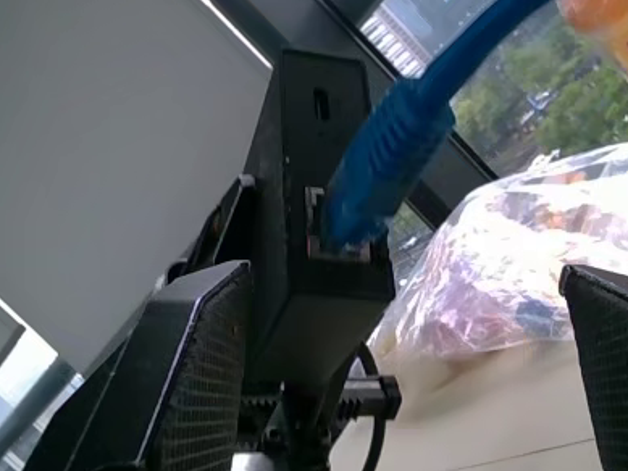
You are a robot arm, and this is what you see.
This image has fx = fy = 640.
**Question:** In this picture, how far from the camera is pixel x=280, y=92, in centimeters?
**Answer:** 14.1 cm

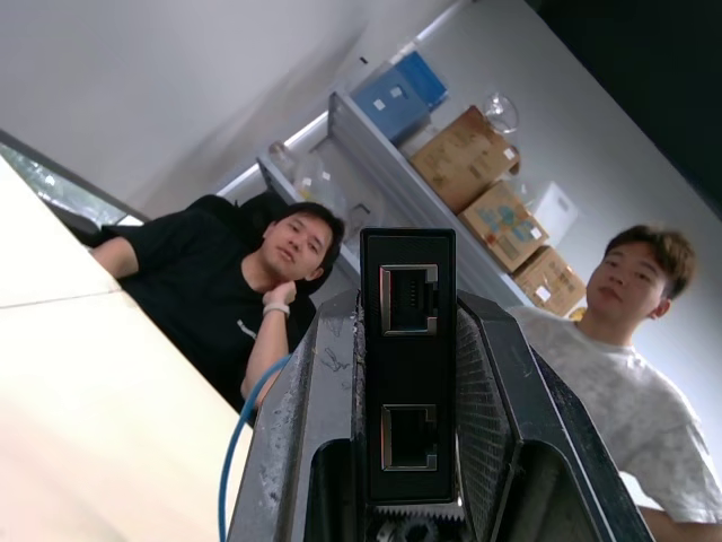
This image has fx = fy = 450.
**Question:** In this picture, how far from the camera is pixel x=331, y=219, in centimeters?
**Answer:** 122.1 cm

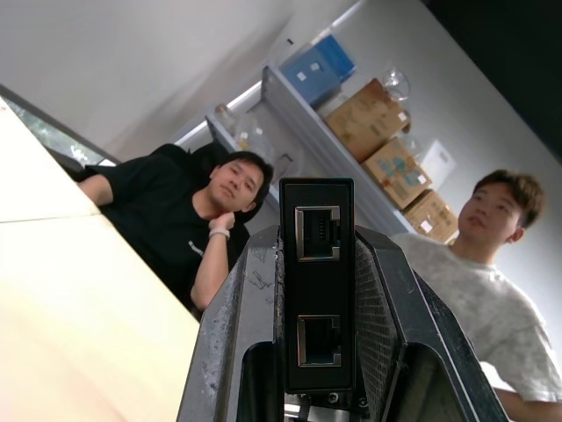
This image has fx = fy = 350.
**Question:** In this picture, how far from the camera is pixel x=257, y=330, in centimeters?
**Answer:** 6.2 cm

